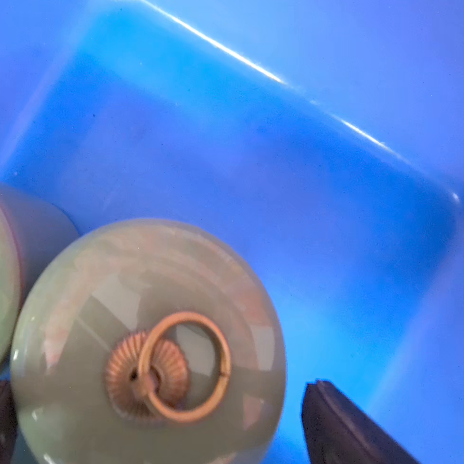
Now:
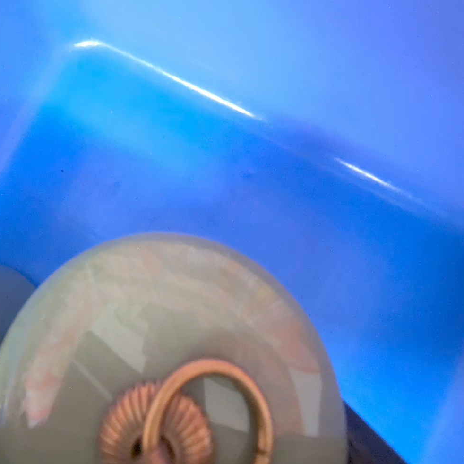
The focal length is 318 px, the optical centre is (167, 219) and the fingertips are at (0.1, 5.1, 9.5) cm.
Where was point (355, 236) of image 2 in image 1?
[351, 190]
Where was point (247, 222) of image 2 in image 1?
[259, 174]
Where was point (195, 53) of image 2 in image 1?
[224, 14]
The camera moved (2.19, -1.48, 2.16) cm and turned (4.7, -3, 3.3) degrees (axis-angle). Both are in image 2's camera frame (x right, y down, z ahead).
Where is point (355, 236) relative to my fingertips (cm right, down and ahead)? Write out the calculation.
Same point in image 1: (351, 190)
Lens distortion: small, but non-square pixels can throw off triangulation
Depth by eye ~ 15.3 cm
Right of the camera = (x - centre x) * depth / focal length = (355 - 167) * 15.3 / 318 = 9.0 cm
Down from the camera = (y - centre y) * depth / focal length = (236 - 219) * 15.3 / 318 = 0.8 cm
From the fingertips = (right, down, depth) - fingertips = (9.0, 0.8, 15.3) - (0.1, 5.1, 9.5) = (8.9, -4.3, 5.8) cm
Would the fingertips close on that exact spot? no
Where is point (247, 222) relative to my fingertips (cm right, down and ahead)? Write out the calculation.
Same point in image 1: (259, 174)
Lens distortion: small, but non-square pixels can throw off triangulation
Depth by eye ~ 16.0 cm
Right of the camera = (x - centre x) * depth / focal length = (247 - 167) * 16.0 / 318 = 4.0 cm
Down from the camera = (y - centre y) * depth / focal length = (222 - 219) * 16.0 / 318 = 0.2 cm
From the fingertips = (right, down, depth) - fingertips = (4.0, 0.2, 16.0) - (0.1, 5.1, 9.5) = (3.9, -4.9, 6.5) cm
Would the fingertips close on that exact spot? no
